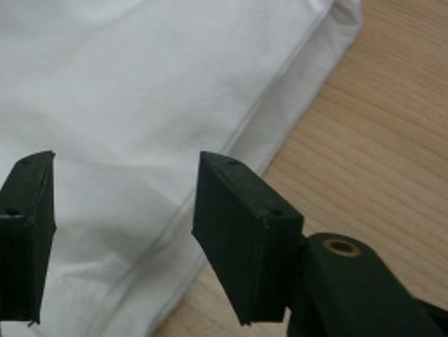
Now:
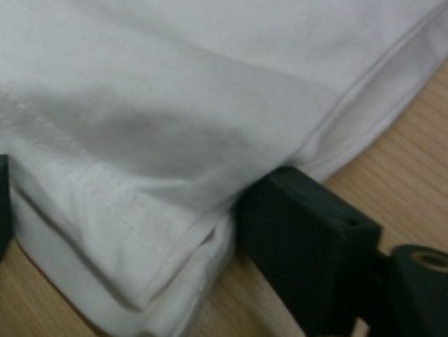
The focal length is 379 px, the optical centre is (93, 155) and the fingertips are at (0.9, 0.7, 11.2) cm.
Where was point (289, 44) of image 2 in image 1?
[160, 141]
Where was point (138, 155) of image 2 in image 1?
[61, 251]
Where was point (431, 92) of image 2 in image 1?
[287, 149]
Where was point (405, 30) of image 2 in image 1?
[245, 111]
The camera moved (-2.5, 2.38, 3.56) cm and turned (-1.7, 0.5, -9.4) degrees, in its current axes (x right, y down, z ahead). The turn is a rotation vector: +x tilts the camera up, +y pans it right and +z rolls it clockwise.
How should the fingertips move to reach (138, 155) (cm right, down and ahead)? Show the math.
Match in image 1: (61, 251)
Lens distortion: small
Corrected for the turn = (61, 251) rotated by (1.7, -0.5, 9.4) degrees = (44, 233)
Shift in x = 44 - 138 = -94 px
Pixels from centre = 44 - 93 = -49 px
Depth = (focal length * move right - pixels from centre * move ahead) / shift = (379 * (-2.5) - (-49) * 3.56) / (-94) = (-947.5 - (-174.44)) / (-94) = -773.06 / (-94) = 8.2 cm
Right of the camera = (x - centre x) * depth / focal length = (138 - 93) * 8.2 / 379 = 1.0 cm
Down from the camera = (y - centre y) * depth / focal length = (155 - 155) * 8.2 / 379 = 0.0 cm
Offset = (right, down, depth) - fingertips = (1.0, 0.0, 8.2) - (0.9, 0.7, 11.2) = (0.1, -0.7, -3.0) cm
Between the fingers? maybe
